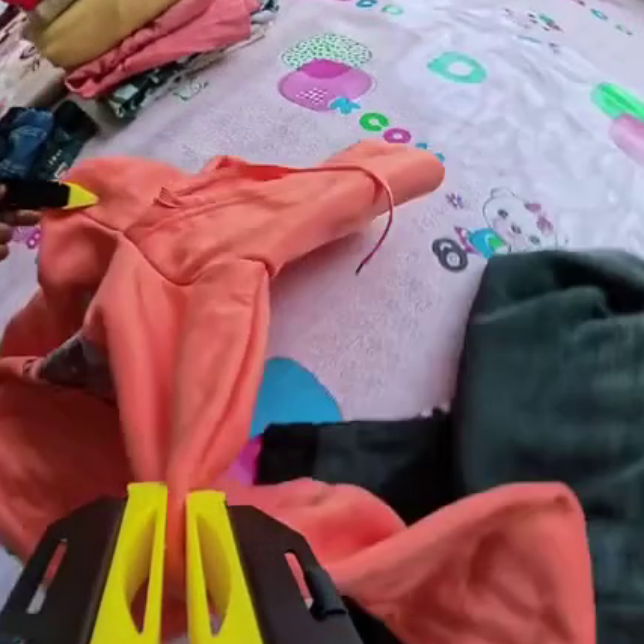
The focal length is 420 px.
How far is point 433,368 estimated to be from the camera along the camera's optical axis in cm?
55.5

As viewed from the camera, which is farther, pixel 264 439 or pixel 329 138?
pixel 329 138

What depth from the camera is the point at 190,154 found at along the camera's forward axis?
0.779 meters

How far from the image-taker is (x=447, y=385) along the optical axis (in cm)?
54.4

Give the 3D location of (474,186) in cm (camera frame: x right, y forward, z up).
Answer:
(24.1, 67.1, 21.7)

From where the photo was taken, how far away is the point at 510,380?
18.82 inches

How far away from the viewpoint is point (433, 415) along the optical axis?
513mm

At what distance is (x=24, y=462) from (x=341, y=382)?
20.26 inches

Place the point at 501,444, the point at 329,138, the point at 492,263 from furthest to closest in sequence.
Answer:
the point at 329,138 > the point at 492,263 > the point at 501,444

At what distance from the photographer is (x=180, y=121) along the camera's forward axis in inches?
32.61

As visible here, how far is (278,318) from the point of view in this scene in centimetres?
60.7

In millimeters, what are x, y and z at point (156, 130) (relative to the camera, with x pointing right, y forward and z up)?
(-300, 831, 416)

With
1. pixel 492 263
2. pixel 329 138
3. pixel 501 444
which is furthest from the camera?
pixel 329 138

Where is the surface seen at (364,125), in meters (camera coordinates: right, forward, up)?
(0.091, 0.748, 0.340)

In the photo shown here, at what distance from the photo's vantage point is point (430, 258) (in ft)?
2.046

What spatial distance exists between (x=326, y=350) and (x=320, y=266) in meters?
0.130

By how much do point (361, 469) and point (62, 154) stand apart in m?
0.895

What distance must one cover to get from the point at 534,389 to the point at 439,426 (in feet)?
0.392

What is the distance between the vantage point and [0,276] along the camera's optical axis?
0.737 m

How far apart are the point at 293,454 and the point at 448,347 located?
0.244m

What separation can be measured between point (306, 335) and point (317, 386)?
0.243 feet

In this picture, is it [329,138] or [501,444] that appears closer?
[501,444]
